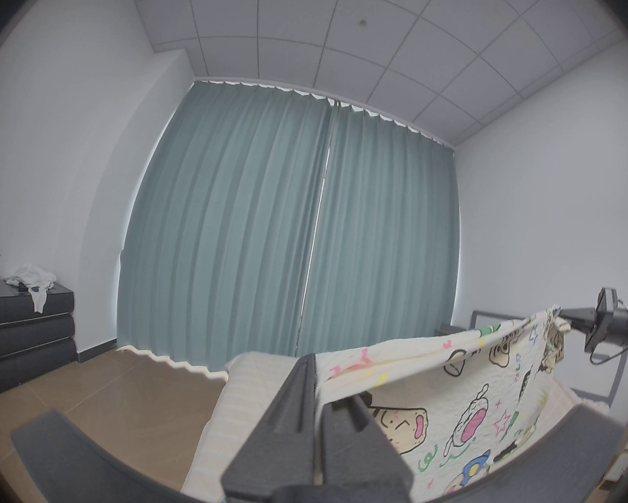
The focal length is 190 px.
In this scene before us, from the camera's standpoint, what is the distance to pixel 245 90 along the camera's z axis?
1.648 meters

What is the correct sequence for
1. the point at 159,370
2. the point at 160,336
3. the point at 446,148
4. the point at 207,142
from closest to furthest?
the point at 159,370
the point at 160,336
the point at 207,142
the point at 446,148

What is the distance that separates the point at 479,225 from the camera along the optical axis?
5.260ft

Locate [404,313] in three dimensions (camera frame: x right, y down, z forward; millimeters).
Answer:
(870, 596, 1668)

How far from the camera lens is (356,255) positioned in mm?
1641

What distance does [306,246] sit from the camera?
5.112ft

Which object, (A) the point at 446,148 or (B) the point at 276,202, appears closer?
(B) the point at 276,202

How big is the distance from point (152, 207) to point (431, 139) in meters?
3.193

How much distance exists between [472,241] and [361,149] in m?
1.534

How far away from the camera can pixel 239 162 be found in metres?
1.548

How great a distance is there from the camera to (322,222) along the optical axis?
1.613 m

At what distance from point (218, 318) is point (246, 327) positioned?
247 mm

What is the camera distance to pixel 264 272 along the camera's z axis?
4.874 ft

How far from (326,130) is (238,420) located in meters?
2.228

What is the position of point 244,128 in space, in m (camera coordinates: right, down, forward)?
(-0.665, -1.186, 1.590)

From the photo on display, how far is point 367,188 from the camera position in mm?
1738

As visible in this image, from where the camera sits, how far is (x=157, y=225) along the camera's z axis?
136.0 cm

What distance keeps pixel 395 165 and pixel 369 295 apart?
1.390 m

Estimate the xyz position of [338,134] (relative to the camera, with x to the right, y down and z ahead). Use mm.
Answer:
(240, -1193, 1749)

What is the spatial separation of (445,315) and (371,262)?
1.105 metres

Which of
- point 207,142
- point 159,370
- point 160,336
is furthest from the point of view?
point 207,142

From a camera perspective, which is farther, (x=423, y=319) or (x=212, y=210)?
(x=423, y=319)

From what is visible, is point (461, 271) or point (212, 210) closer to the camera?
point (212, 210)
